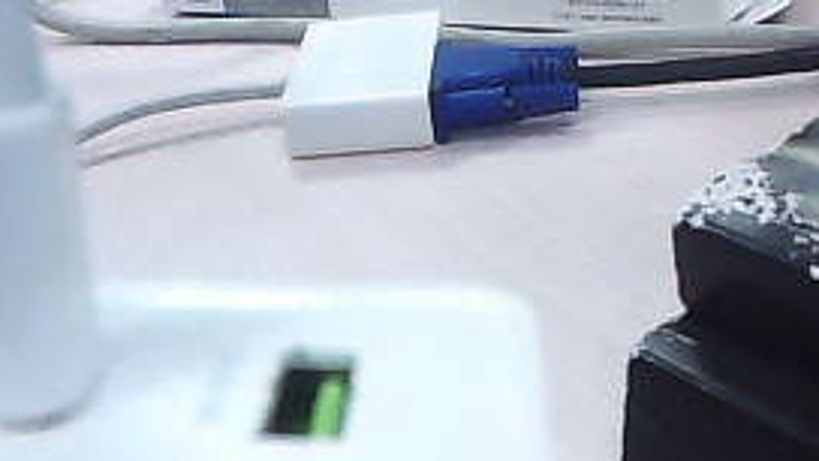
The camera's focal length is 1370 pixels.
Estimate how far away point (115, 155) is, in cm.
37.6
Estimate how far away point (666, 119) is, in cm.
34.4
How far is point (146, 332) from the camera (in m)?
0.084
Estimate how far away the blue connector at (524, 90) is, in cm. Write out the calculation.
Real size ≈ 3.6 cm
Edge pixels: (432, 90), (576, 90)
Size in pixels = 576 − 432 = 144 px
Distance = focal length × real size ÷ size in pixels = 1370 × 3.6 ÷ 144 = 34.2 cm
